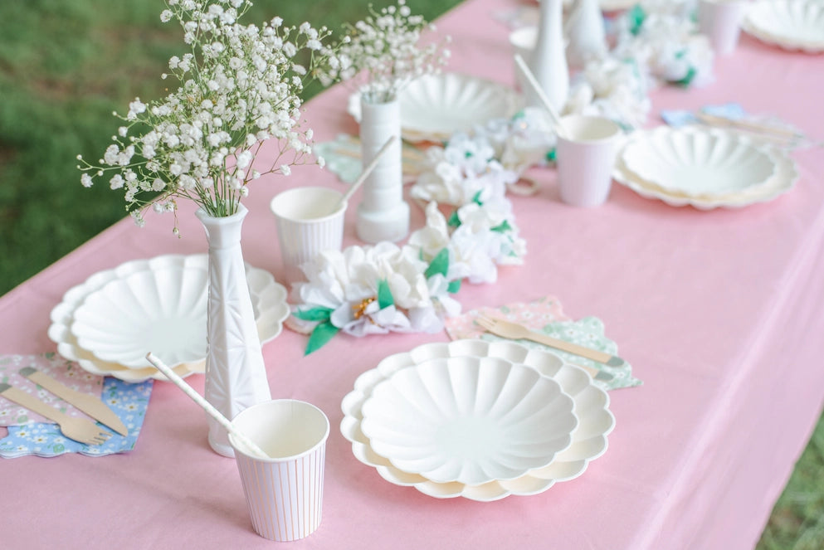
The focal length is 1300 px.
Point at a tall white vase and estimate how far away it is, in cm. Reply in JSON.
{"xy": [231, 329], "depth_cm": 111.0}
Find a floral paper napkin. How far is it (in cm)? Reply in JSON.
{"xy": [550, 326], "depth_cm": 129.7}
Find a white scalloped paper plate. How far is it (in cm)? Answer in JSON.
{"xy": [497, 489], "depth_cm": 108.7}
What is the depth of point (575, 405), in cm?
115.9
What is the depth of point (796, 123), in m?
1.71
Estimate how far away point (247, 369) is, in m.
1.12
